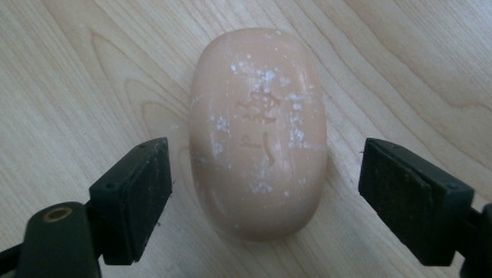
* **the peach-coloured oval soap bar at pixel (259,130) span across:** 5.5 centimetres
* **the peach-coloured oval soap bar at pixel (259,130) end-to-end length:** 8.8 centimetres
* **lens-to-peach-coloured oval soap bar at pixel (259,130) distance:** 9.7 centimetres
